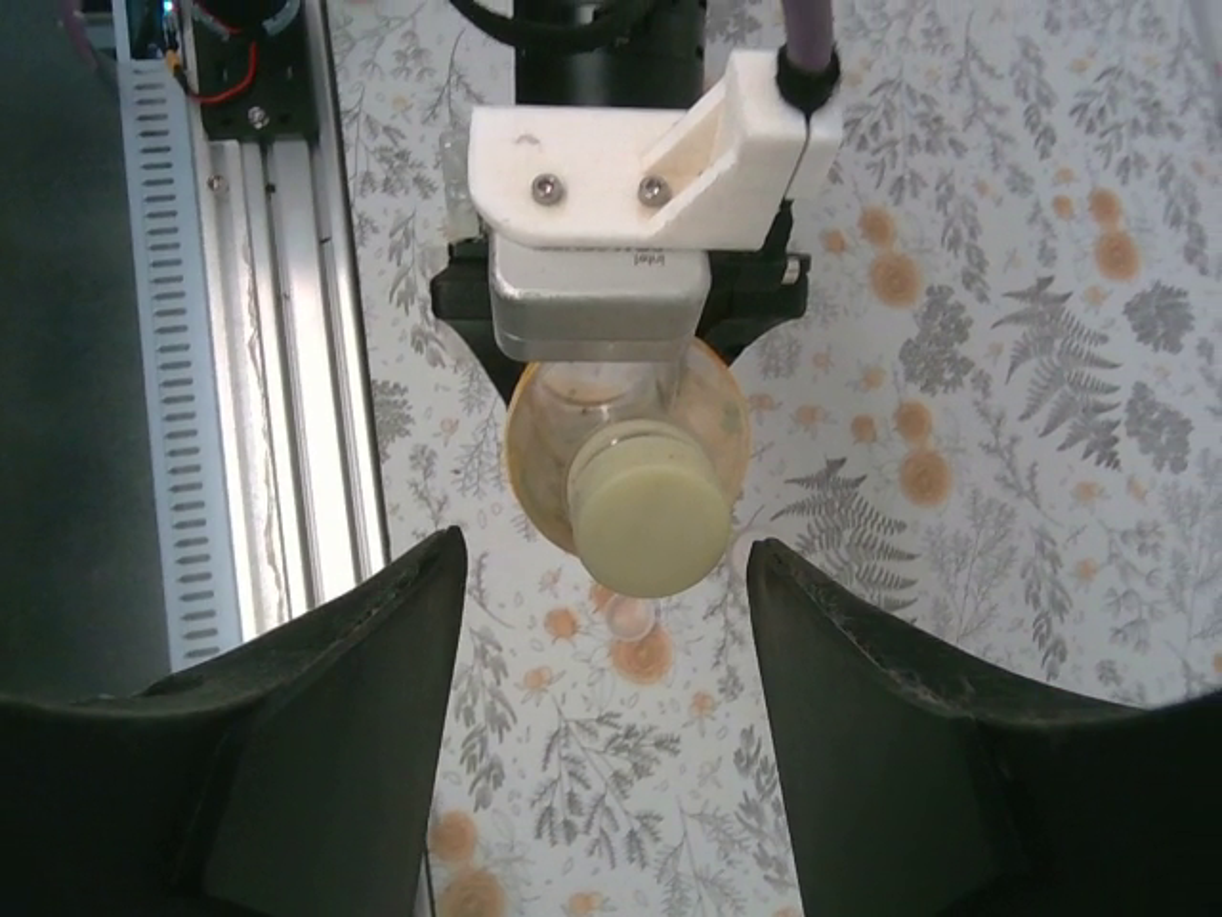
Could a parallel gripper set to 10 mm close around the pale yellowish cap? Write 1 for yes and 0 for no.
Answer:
0
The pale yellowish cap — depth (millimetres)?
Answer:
about 137 mm
